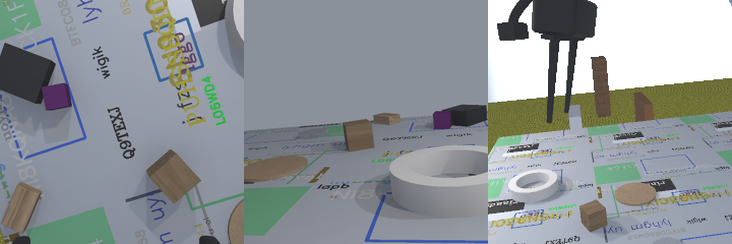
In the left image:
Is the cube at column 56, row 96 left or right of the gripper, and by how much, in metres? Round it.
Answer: 0.04 m to the left
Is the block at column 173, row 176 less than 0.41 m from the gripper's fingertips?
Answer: yes
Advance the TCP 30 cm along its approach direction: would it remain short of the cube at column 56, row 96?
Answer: no
